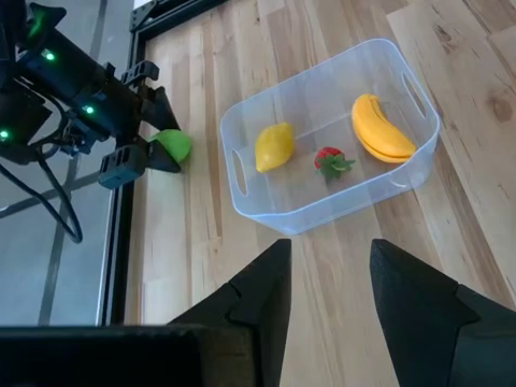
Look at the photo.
Measured at the fingertips, my distance to the yellow banana located at column 378, row 128 is 257 mm.
Distance from the fingertips to the yellow lemon located at column 273, row 145: 302 mm.
